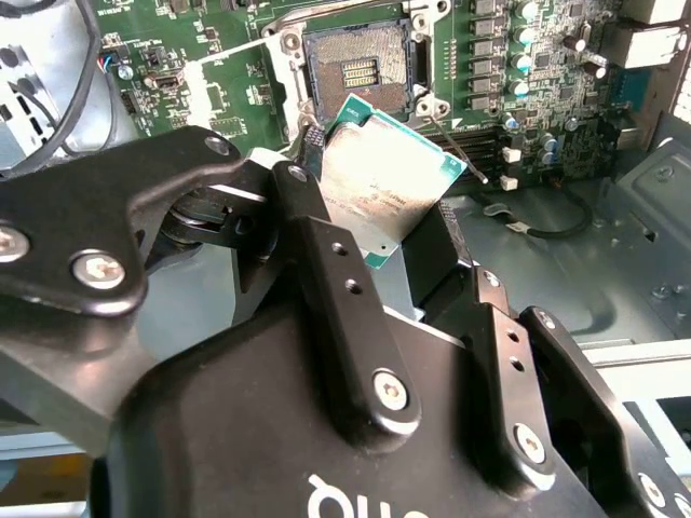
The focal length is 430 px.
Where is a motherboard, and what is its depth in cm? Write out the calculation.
Pixel: (512, 76)
Endpoints: (121, 96), (640, 96)
Apparent span = 640 - 121 = 519 px
True span ≈ 30.9 cm
Depth = focal length · true span / apparent span = 430 · 30.9 / 519 = 25.6 cm
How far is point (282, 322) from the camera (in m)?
0.077
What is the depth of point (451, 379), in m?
0.087
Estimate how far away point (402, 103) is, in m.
0.259
